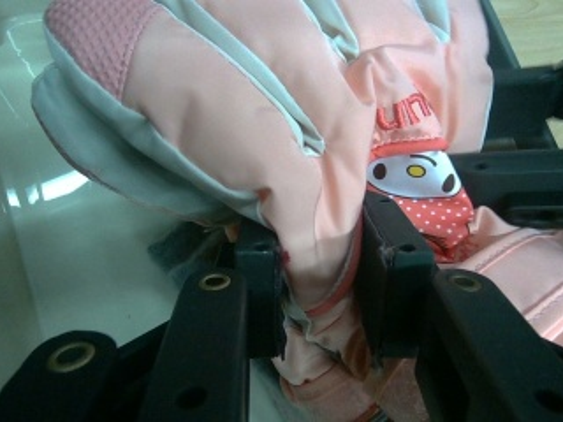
[INFO] distant one of the spot at pixel (257, 315), the spot at pixel (2, 347): the spot at pixel (2, 347)
[INFO] estimated 3D distance, the spot at pixel (2, 347) to the spot at pixel (465, 227): 15 cm
[INFO] the spot at pixel (465, 227) or the spot at pixel (222, 67) in front: the spot at pixel (222, 67)
[INFO] distance from camera to the spot at pixel (497, 173): 9 cm
[INFO] estimated depth of the spot at pixel (266, 391): 16 cm
[INFO] distance between the spot at pixel (257, 315) and the spot at pixel (222, 67): 5 cm
